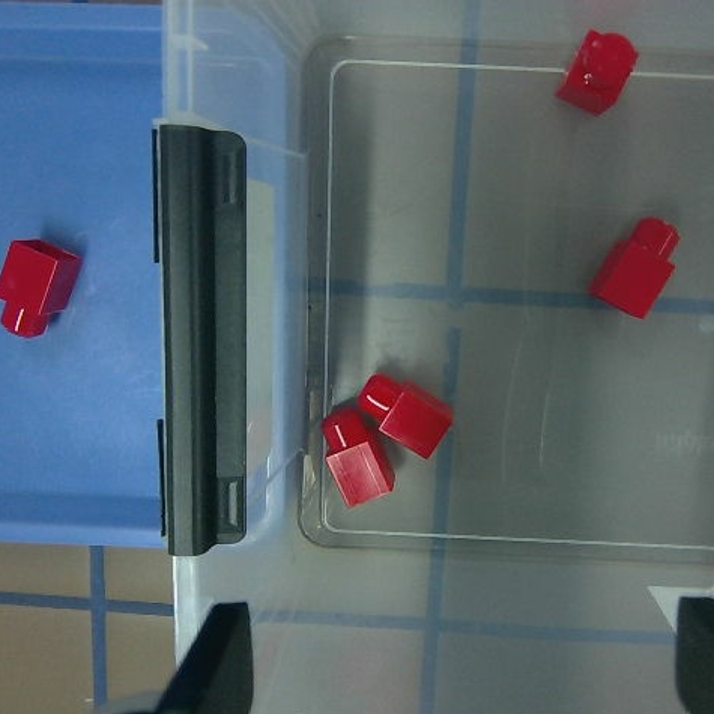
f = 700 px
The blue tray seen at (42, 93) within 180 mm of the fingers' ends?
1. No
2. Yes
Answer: 1
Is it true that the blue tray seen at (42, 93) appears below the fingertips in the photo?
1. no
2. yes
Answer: 1
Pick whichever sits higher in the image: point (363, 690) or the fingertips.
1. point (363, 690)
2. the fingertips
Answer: 2
